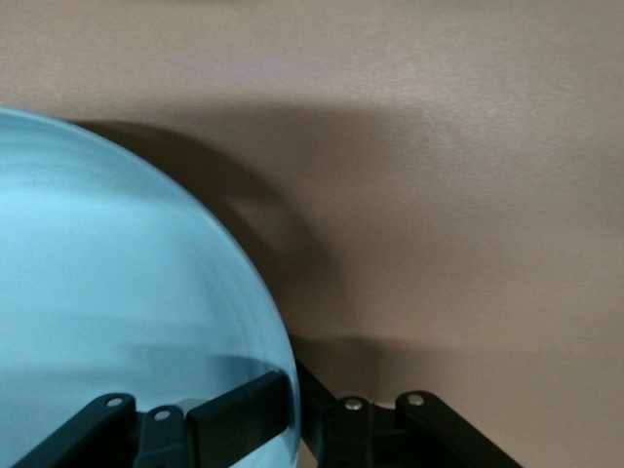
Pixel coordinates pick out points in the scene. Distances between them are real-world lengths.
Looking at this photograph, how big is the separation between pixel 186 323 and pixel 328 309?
55 millimetres

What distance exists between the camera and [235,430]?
11.0 centimetres

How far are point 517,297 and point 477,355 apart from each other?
0.088 ft

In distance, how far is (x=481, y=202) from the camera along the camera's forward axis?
0.13 m

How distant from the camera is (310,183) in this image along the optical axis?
13.1 cm

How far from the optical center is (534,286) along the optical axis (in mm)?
134

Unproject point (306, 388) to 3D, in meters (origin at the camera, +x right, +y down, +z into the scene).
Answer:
(-0.003, 0.051, 0.126)

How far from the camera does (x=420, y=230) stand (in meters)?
0.13

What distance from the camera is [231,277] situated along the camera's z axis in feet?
0.44

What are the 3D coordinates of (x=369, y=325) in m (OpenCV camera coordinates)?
(0.021, 0.034, 0.143)

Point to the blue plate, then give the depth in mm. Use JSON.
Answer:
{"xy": [108, 312], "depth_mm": 147}

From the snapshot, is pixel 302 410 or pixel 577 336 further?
pixel 577 336

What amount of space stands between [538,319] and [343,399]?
0.08 meters

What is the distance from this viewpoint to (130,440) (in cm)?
9.9

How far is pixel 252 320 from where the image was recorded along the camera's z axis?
0.14m

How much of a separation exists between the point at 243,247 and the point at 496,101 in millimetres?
98

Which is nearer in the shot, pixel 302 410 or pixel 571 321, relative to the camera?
pixel 302 410
